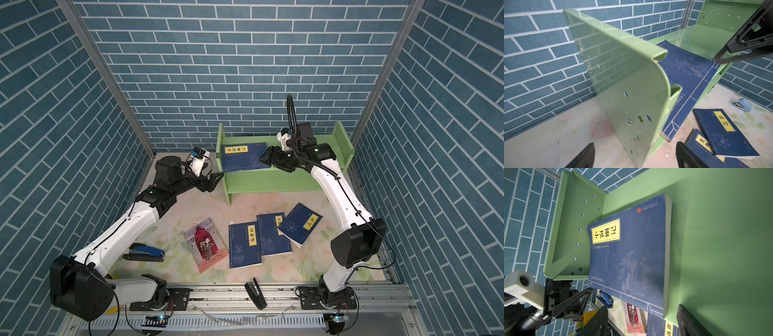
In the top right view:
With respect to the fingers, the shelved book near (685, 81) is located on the right.
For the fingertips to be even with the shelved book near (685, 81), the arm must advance 0.077 metres.
